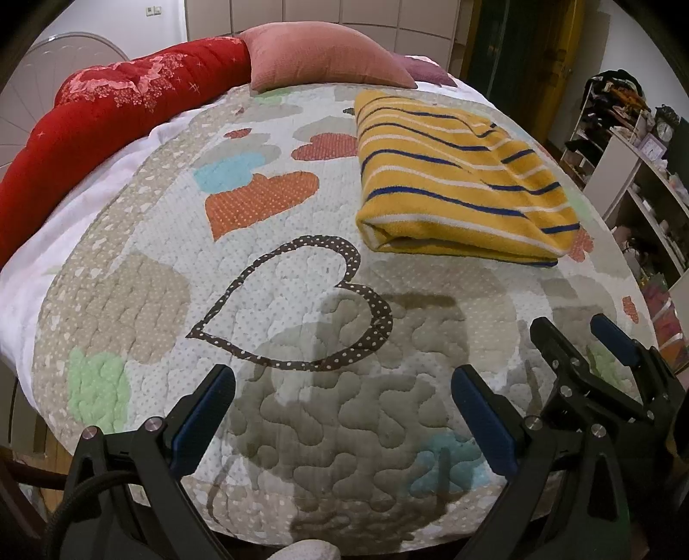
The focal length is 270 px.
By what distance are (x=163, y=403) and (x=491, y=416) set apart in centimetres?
17.3

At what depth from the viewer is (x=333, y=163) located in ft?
0.87

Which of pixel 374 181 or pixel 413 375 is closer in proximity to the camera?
pixel 413 375

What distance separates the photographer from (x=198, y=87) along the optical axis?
40.8 centimetres

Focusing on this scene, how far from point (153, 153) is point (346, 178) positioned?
0.31m

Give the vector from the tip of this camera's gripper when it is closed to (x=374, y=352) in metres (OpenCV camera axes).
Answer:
(0.019, 0.002, 0.022)

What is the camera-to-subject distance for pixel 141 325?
0.496 ft

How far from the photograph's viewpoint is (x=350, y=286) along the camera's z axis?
0.18 meters

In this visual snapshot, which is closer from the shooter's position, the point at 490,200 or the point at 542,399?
the point at 542,399

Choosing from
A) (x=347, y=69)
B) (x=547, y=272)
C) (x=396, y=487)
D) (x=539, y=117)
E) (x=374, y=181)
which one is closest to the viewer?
(x=396, y=487)

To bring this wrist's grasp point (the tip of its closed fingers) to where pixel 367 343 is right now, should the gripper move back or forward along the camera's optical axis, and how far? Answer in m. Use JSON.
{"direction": "forward", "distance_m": 0.024}

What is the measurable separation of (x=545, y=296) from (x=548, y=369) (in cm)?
6.8

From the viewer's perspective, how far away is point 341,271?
0.18 m

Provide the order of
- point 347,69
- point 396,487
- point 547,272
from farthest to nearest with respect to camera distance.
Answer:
point 347,69 > point 547,272 > point 396,487

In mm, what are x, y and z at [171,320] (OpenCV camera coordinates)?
(-118, 21, 155)

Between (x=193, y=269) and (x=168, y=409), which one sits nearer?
(x=168, y=409)

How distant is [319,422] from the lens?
131 millimetres

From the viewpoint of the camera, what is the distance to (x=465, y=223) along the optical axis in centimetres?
16.4

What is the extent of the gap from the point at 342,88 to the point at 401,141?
1.326 ft

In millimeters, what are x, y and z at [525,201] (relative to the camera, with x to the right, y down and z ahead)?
(166, -79, 188)

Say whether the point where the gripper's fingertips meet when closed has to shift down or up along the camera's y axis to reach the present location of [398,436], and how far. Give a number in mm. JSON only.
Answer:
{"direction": "down", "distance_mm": 47}

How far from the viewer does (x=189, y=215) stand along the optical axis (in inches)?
8.48

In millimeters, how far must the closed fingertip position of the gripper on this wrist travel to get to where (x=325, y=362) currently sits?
21

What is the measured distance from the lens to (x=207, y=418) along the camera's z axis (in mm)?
83

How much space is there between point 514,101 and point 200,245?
333.7 centimetres

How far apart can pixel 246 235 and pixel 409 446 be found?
188 millimetres

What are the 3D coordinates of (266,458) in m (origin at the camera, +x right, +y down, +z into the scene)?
(-0.042, 0.094, 0.121)
